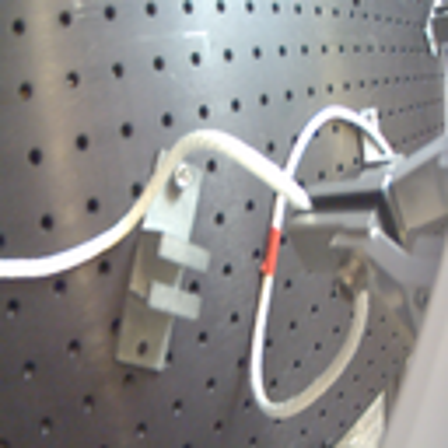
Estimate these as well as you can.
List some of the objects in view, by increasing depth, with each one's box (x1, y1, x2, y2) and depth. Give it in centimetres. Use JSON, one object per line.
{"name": "metal bracket", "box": [116, 164, 210, 371], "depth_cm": 17.0}
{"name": "metal bracket", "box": [360, 108, 392, 168], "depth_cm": 31.6}

